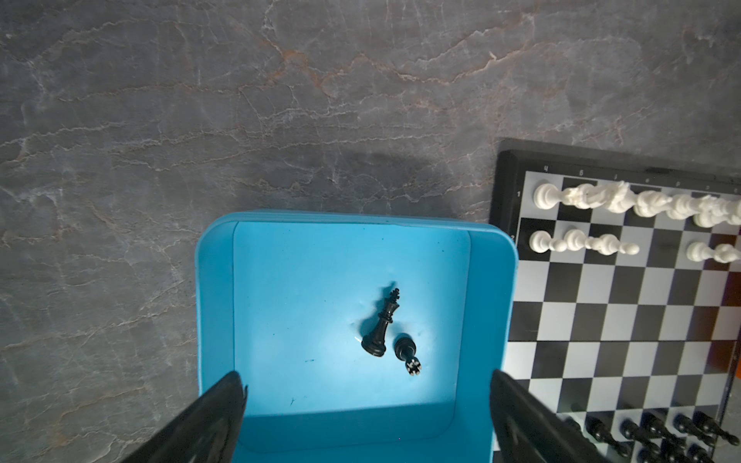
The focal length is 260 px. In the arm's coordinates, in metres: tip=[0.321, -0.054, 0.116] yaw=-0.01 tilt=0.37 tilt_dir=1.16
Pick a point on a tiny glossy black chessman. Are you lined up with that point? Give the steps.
Tiny glossy black chessman: at (374, 340)
Where the gripper would land: (344, 288)
Error right in the image ~ 0.021 m
Error up in the image ~ -0.035 m
Image right, in the arm's axes = (cos(yaw), sin(yaw)) = (cos(-0.01), sin(-0.01)) = (1.000, -0.010)
Image up, in the arm's axes = (-sin(yaw), cos(yaw)) = (0.010, 1.000)
Move = error right * image right + error up * image up = 0.021 * (1.000, -0.010) + (-0.035) * (0.010, 1.000) = (0.021, -0.035) m
Goal = tip + move = (0.321, -0.054) + (0.021, -0.035) = (0.342, -0.089) m
Length of the move = sqrt(0.021**2 + (-0.035)**2) = 0.041 m
Lined up (within 0.02 m)? 0.041 >= 0.02, so no
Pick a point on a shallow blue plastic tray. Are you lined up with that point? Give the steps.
Shallow blue plastic tray: at (297, 275)
Where the gripper would land: (344, 288)
Error right in the image ~ -0.035 m
Error up in the image ~ 0.011 m
Image right, in the arm's axes = (cos(yaw), sin(yaw)) = (cos(-0.01), sin(-0.01)) = (1.000, -0.010)
Image up, in the arm's axes = (-sin(yaw), cos(yaw)) = (0.010, 1.000)
Move = error right * image right + error up * image up = -0.035 * (1.000, -0.010) + 0.011 * (0.010, 1.000) = (-0.035, 0.011) m
Goal = tip + move = (0.321, -0.054) + (-0.035, 0.011) = (0.286, -0.043) m
Length of the move = sqrt((-0.035)**2 + 0.011**2) = 0.037 m
Lined up (within 0.02 m)? 0.037 >= 0.02, so no
